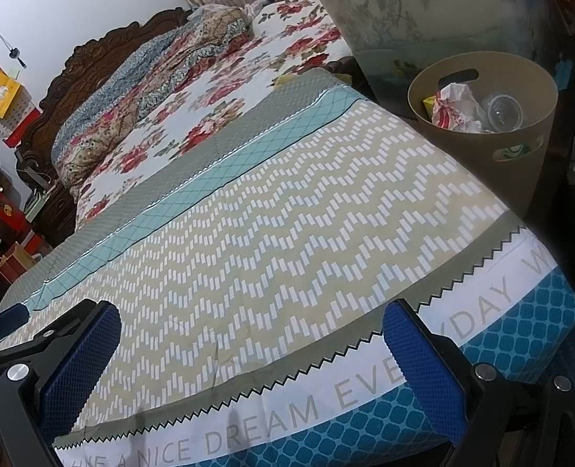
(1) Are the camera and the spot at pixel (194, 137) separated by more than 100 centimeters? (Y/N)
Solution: N
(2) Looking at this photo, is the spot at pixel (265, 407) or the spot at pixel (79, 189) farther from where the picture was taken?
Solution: When the spot at pixel (265, 407) and the spot at pixel (79, 189) are compared by camera distance, the farther is the spot at pixel (79, 189).
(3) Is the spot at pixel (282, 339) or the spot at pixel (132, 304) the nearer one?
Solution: Weighing the spot at pixel (282, 339) against the spot at pixel (132, 304) for camera distance, the nearer is the spot at pixel (282, 339).
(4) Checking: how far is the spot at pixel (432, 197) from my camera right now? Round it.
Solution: In camera coordinates, the spot at pixel (432, 197) has a depth of 26 centimeters.
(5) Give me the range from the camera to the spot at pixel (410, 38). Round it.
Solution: From where the picture was taken, the spot at pixel (410, 38) is about 47 centimeters away.
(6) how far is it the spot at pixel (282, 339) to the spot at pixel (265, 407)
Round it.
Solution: The vector from the spot at pixel (282, 339) to the spot at pixel (265, 407) has a length of 6 centimeters.
